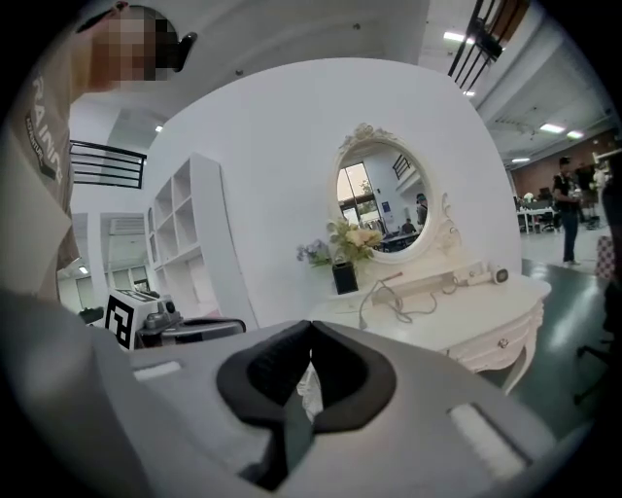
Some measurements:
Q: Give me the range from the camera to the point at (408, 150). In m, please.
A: Approximately 0.582 m.
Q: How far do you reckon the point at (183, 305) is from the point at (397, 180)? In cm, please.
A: Roughly 188.2 cm in a straight line.
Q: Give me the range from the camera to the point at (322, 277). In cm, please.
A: The camera is 80.7 cm from the point at (322, 277).
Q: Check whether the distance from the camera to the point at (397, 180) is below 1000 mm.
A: Yes.
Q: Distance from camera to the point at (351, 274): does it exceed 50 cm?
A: Yes.
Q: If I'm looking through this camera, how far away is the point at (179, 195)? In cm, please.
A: The point at (179, 195) sits about 85.7 cm away.
